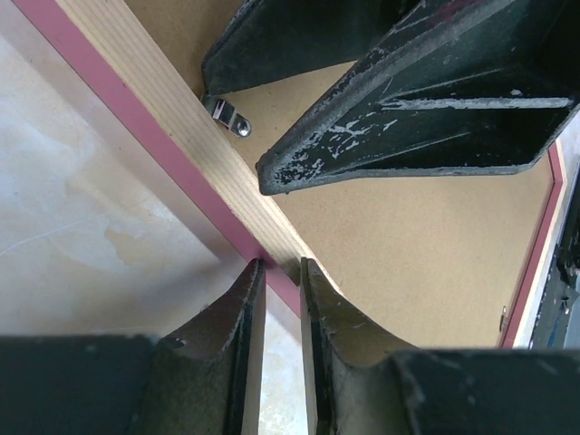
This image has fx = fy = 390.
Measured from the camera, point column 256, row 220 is 133 millimetres away.
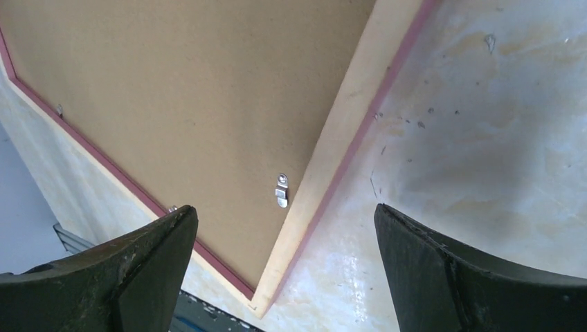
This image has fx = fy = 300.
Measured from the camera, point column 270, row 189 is 206 millimetres away.
